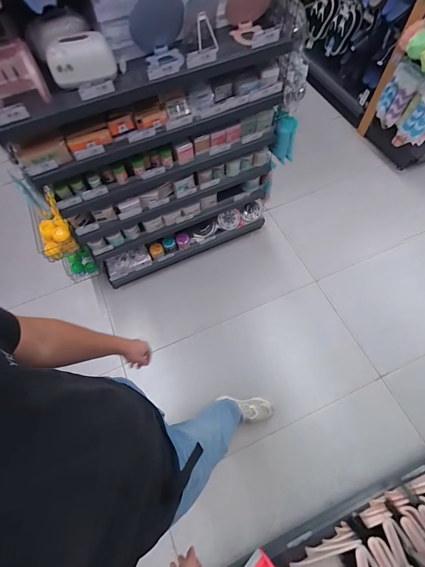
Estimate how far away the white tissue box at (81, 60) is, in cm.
82.1
